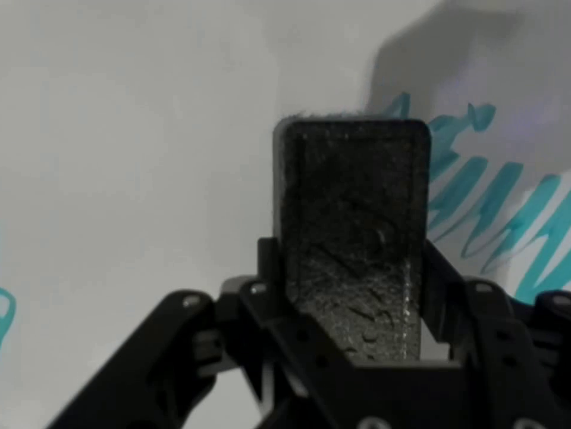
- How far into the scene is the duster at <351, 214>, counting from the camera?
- About 14.2 cm.
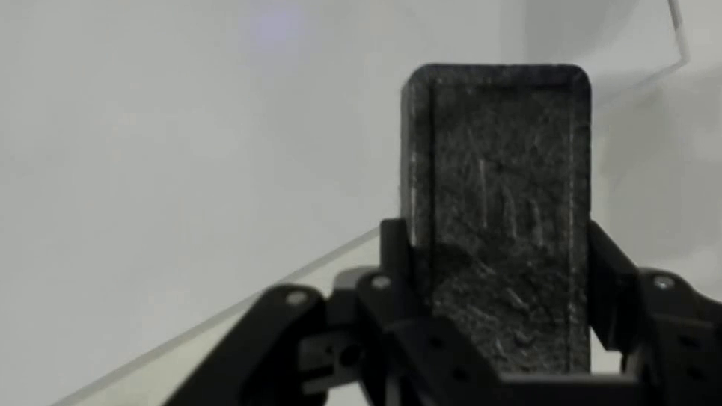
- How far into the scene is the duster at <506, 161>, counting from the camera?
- About 14.4 cm.
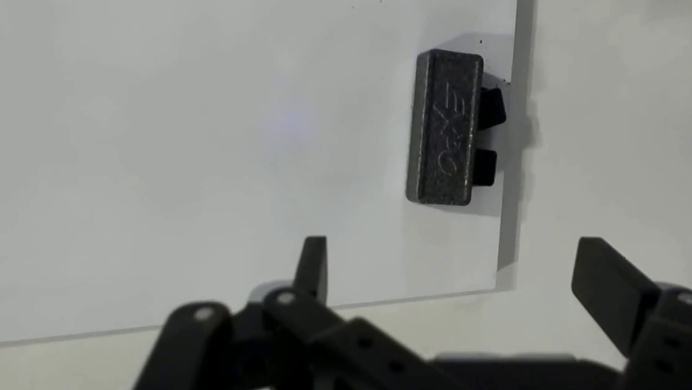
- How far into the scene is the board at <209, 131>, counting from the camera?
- About 33.7 cm.
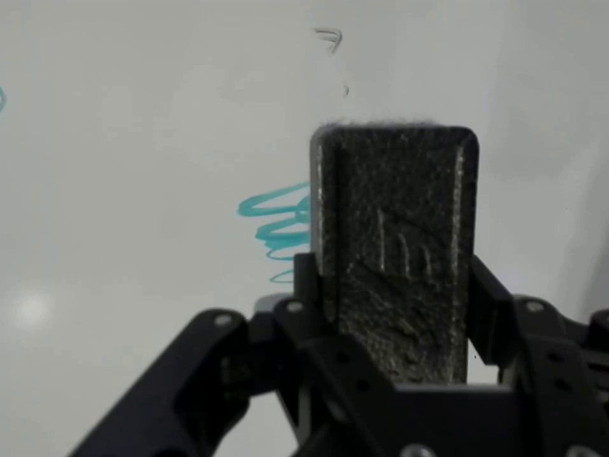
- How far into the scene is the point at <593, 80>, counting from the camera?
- About 27.7 cm.
